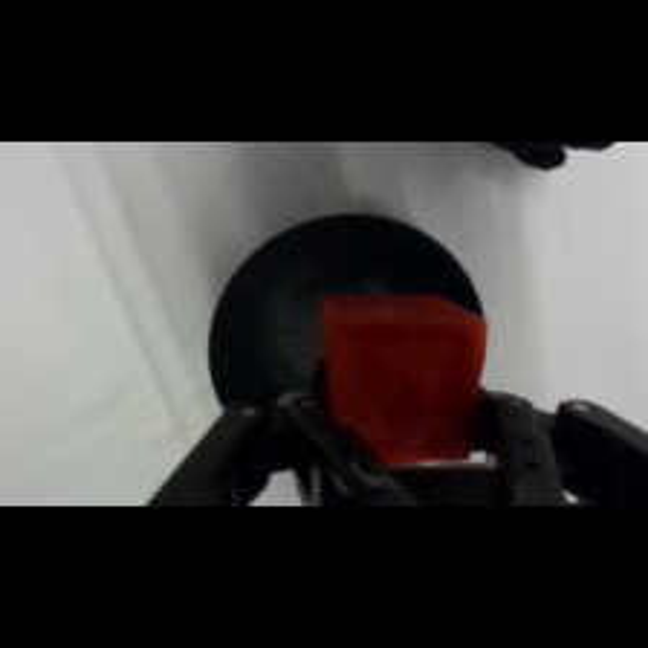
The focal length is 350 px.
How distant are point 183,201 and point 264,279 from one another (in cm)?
8.1

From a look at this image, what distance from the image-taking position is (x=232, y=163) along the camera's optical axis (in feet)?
0.78

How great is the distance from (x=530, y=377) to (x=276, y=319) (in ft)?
0.71

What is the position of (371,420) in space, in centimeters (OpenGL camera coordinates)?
(1.6, -3.2, -12.2)

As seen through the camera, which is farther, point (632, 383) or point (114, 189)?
point (632, 383)

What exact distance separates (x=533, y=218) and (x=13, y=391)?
41.6cm

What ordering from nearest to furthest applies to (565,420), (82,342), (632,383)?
(565,420)
(82,342)
(632,383)

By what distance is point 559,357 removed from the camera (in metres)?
0.29

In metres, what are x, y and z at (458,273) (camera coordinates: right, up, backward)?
(0.078, 0.032, -0.204)

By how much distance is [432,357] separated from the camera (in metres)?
0.12

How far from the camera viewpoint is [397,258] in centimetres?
23.4

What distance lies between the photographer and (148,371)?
0.27 metres

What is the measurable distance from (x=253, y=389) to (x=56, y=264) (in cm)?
16.5

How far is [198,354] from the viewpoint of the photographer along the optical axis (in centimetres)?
27.1

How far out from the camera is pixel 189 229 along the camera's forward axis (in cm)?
24.7

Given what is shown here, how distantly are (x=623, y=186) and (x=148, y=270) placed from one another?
0.35 m

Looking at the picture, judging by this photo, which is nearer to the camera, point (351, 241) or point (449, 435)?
point (449, 435)

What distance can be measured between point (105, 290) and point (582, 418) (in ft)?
0.94

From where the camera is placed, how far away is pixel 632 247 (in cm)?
26.9

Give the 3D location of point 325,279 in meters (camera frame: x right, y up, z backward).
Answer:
(0.000, 0.036, -0.258)

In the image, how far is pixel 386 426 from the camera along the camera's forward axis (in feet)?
0.40

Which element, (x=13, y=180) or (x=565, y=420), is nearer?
(x=565, y=420)

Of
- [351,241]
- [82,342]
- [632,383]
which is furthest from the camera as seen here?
[632,383]
